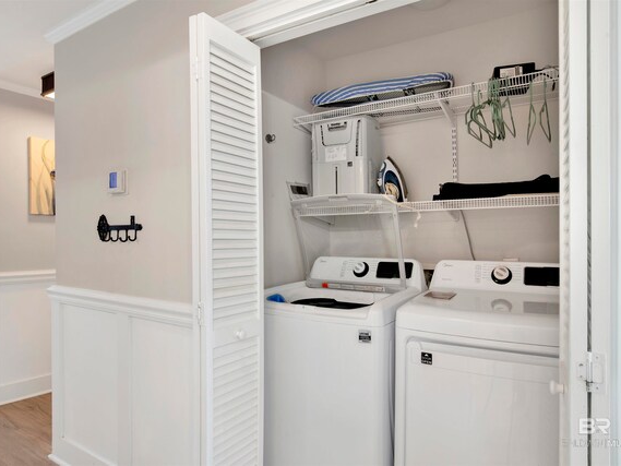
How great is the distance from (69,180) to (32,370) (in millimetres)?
1924

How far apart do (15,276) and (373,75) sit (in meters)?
3.01

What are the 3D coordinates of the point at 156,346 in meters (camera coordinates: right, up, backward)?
(-0.69, -0.51, -1.83)

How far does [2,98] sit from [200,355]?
2910 millimetres

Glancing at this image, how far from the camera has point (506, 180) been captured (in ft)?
7.13

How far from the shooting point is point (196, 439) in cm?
160

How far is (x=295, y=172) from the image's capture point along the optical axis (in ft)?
7.70

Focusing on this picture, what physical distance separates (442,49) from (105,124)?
6.11ft

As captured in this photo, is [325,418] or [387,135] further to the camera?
[387,135]

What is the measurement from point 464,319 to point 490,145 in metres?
1.13

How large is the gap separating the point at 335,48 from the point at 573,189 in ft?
6.35

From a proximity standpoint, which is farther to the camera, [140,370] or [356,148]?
[356,148]

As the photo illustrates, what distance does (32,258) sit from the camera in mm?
3225

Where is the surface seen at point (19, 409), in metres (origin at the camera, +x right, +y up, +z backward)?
(-2.14, -1.30, -2.96)

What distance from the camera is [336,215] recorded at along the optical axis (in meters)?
2.55

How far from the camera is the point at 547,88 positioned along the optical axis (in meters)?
1.97

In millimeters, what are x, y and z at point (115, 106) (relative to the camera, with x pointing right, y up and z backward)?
(-962, 623, -1996)

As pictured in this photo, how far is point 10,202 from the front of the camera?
3.09m

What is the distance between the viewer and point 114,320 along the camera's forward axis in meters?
1.99

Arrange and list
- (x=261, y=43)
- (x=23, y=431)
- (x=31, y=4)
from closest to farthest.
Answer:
(x=261, y=43) → (x=31, y=4) → (x=23, y=431)

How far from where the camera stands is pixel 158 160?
1.82 meters

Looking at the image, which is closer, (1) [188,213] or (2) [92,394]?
(1) [188,213]

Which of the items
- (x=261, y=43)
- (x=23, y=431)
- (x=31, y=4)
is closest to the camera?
(x=261, y=43)
